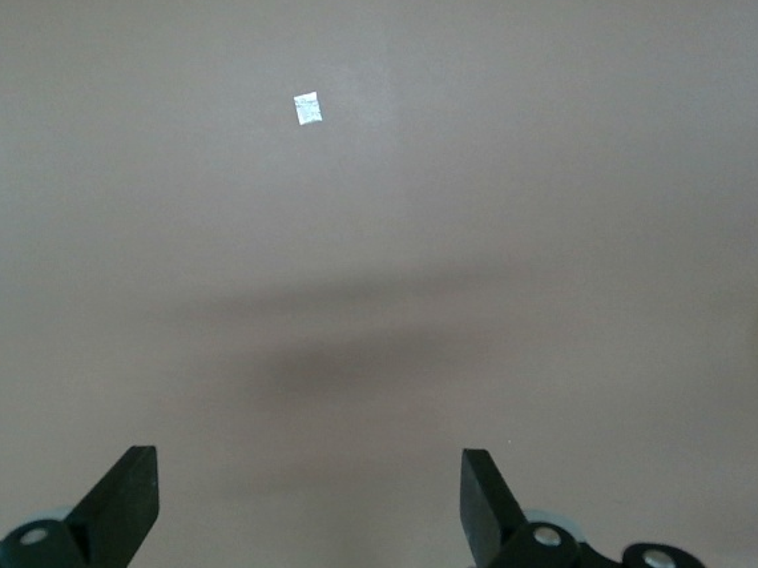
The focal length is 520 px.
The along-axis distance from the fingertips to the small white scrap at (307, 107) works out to 0.390 meters.
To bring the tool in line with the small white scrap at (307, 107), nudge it left.
